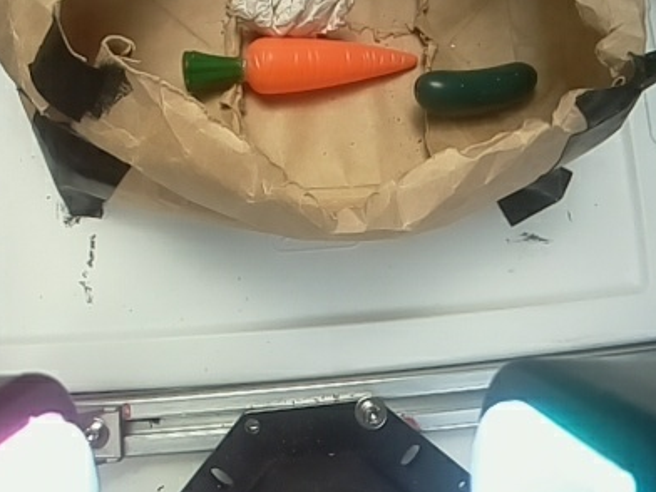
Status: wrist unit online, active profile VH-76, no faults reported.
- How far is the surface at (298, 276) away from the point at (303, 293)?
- 0.9 cm.
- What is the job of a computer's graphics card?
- It processes and renders images so they can be shown on a display.
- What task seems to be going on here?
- Picking or placing toy vegetables
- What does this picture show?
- A toy carrot and a dark green pickle- or cucumber-like toy lie in a brown paper container taped to a white surface, with some crumpled foil behind them and parts of a gripper in the foreground.
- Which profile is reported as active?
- The active profile is VH-76.
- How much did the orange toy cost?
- Can't tell from the photo
